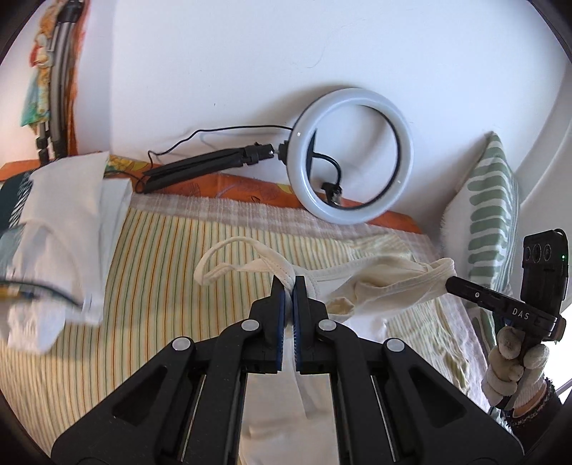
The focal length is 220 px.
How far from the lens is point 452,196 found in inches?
23.35

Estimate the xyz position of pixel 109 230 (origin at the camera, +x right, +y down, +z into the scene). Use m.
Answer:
(-0.194, 0.005, 0.182)

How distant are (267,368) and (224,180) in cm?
34.8

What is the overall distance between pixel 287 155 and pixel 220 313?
244 mm

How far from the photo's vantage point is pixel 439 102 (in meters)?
0.332

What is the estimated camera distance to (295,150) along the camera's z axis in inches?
12.60

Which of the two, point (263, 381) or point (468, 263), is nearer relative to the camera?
point (263, 381)

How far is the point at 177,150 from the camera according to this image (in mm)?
325

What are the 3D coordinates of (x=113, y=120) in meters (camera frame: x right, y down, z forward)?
(-0.284, -0.173, 0.244)

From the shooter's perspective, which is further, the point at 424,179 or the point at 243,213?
the point at 424,179

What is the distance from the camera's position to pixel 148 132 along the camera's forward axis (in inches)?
11.18

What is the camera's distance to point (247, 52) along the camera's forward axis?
0.234 meters

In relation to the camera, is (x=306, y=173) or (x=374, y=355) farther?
(x=306, y=173)

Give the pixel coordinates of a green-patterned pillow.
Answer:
[493, 218]

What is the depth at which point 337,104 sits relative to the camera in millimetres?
295

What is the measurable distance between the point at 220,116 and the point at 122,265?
0.840ft

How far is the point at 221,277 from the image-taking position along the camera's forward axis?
0.241m

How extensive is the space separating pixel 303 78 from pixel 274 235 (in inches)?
9.67

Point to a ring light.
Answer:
(354, 153)
